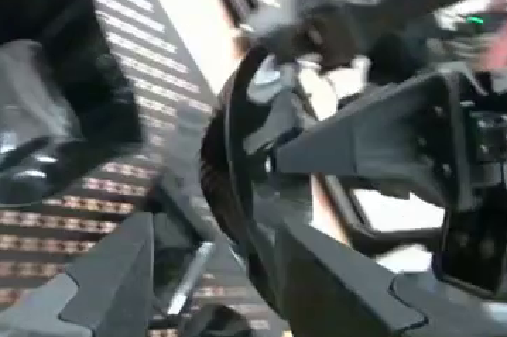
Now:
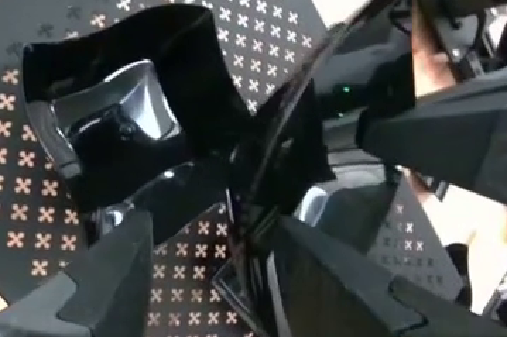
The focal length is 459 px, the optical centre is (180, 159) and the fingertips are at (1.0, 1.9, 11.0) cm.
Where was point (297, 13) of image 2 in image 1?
[161, 25]
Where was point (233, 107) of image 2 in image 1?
[119, 83]
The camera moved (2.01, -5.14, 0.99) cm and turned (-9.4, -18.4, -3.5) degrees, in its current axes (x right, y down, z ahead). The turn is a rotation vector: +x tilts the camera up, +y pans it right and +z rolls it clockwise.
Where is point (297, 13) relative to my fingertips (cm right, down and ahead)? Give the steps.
Match in image 1: (161, 25)
Lens distortion: small
Without the rotation = (161, 25) rotated by (9.4, 18.4, 3.5) degrees = (328, -67)
Shift in y = -67 - 13 = -80 px
Pixels from centre = -67 - 159 = -226 px
Depth = (focal length * move down - pixels from centre * move ahead) / shift = (459 * (-5.14) - (-226) * 0.99) / (-80) = (-2359.26 - (-223.74)) / (-80) = -2135.52 / (-80) = 26.7 cm
Right of the camera = (x - centre x) * depth / focal length = (297 - 180) * 26.7 / 459 = 6.8 cm
Down from the camera = (y - centre y) * depth / focal length = (13 - 159) * 26.7 / 459 = -8.5 cm
From the fingertips = (right, down, depth) - fingertips = (6.8, -8.5, 26.7) - (1.0, 1.9, 11.0) = (5.8, -10.4, 15.7) cm
If I closed now, would that point be between the fingertips? no
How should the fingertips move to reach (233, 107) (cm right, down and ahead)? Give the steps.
Match in image 1: (119, 83)
Lens distortion: small
Without the rotation = (119, 83) rotated by (9.4, 18.4, 3.5) degrees = (276, 2)
Shift in y = 2 - 107 = -105 px
Pixels from centre = 2 - 159 = -157 px
Depth = (focal length * move down - pixels from centre * move ahead) / shift = (459 * (-5.14) - (-157) * 0.99) / (-105) = (-2359.26 - (-155.43)) / (-105) = -2203.83 / (-105) = 21.0 cm
Right of the camera = (x - centre x) * depth / focal length = (233 - 180) * 21.0 / 459 = 2.4 cm
Down from the camera = (y - centre y) * depth / focal length = (107 - 159) * 21.0 / 459 = -2.4 cm
From the fingertips = (right, down, depth) - fingertips = (2.4, -2.4, 21.0) - (1.0, 1.9, 11.0) = (1.4, -4.3, 10.0) cm
If I closed now, would that point be between the fingertips? no
